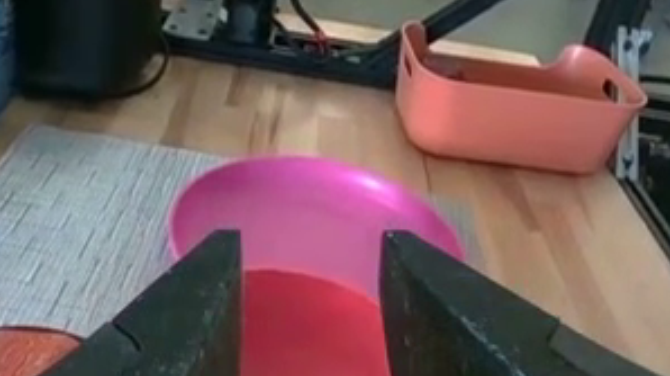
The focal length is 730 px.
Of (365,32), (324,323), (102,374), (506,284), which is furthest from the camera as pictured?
(365,32)

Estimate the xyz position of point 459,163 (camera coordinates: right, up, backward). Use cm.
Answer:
(10.8, 2.3, -66.7)

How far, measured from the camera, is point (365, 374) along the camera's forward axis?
0.37 metres

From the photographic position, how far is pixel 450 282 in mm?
89

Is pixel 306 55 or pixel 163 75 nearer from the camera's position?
pixel 163 75

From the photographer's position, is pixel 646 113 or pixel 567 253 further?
pixel 646 113

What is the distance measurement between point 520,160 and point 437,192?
4.05 inches

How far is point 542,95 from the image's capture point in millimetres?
638

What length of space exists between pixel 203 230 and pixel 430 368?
1.357 ft

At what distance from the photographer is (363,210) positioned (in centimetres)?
54.8

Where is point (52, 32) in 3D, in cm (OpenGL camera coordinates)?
(-23.2, 12.7, -56.8)

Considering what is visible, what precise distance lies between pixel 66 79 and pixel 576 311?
16.93 inches

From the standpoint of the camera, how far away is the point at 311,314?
1.224 ft

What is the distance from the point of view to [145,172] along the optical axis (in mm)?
544

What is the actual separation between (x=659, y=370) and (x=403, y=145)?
279 mm

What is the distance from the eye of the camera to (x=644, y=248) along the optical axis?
0.61m

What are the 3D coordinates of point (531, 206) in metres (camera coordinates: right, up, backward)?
(0.160, -0.014, -0.630)

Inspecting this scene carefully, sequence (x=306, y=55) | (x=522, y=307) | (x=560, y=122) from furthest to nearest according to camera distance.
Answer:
(x=306, y=55) > (x=560, y=122) > (x=522, y=307)

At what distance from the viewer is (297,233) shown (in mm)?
518

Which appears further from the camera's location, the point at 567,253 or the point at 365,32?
the point at 365,32

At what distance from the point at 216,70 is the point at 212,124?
4.37 inches

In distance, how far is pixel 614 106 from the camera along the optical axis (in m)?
0.65

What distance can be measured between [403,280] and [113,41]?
21.44 inches
